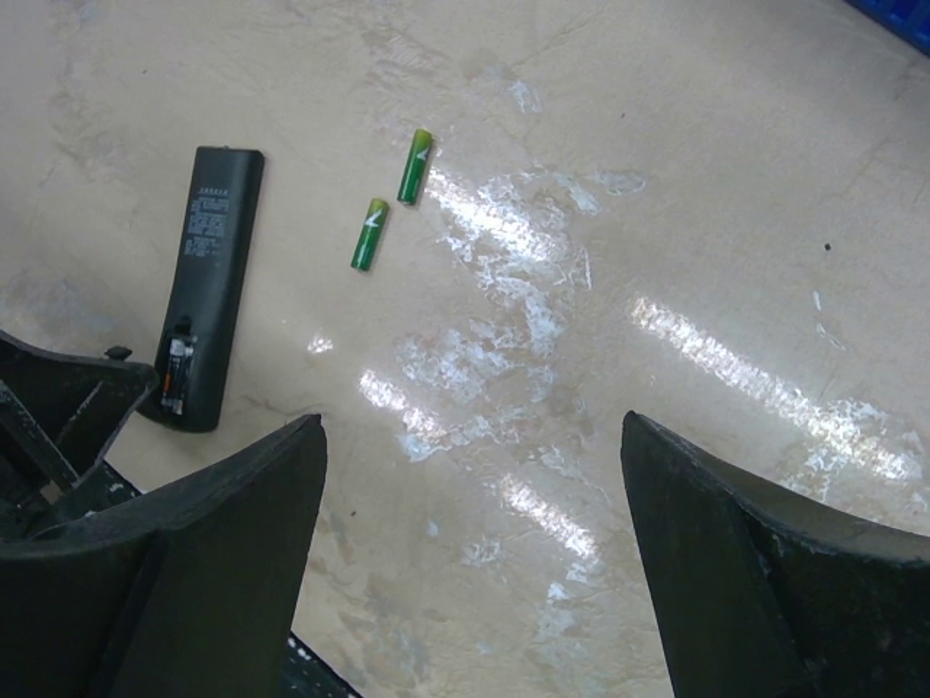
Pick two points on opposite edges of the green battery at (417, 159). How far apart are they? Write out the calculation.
True size ≈ 4.5 cm
Opposite edges: (406, 204), (425, 131)
Size in the image = √((425 − 406)² + (204 − 131)²) = 75 px
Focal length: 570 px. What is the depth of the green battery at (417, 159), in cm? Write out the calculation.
Distance from the camera = focal length × true size / size in the image = 570 × 4.5 / 75 = 34.2 cm
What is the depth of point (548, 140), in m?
0.322
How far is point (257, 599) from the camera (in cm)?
10.3
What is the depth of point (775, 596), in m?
0.071
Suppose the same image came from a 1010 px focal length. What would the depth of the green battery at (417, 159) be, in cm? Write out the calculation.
Distance from the camera = focal length × true size / size in the image = 1010 × 4.5 / 75 = 60.6 cm
